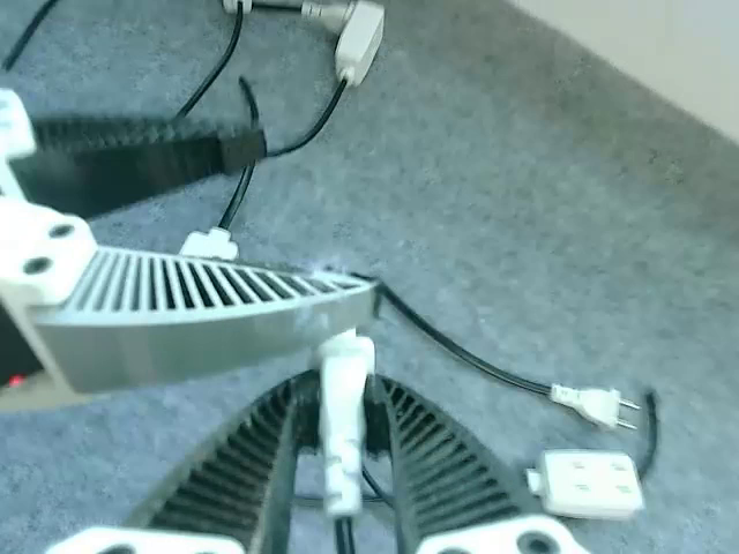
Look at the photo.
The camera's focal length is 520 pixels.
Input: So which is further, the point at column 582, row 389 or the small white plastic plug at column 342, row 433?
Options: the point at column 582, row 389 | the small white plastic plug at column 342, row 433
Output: the point at column 582, row 389
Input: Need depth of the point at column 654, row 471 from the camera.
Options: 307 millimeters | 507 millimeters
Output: 307 millimeters
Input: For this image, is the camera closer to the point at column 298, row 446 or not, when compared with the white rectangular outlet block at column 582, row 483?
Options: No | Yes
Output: Yes
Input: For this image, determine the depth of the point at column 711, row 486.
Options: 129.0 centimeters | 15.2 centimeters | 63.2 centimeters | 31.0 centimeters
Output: 31.0 centimeters
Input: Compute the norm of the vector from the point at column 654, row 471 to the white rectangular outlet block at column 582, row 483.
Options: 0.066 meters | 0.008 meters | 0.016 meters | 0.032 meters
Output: 0.066 meters
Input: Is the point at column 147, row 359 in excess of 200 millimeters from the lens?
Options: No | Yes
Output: No
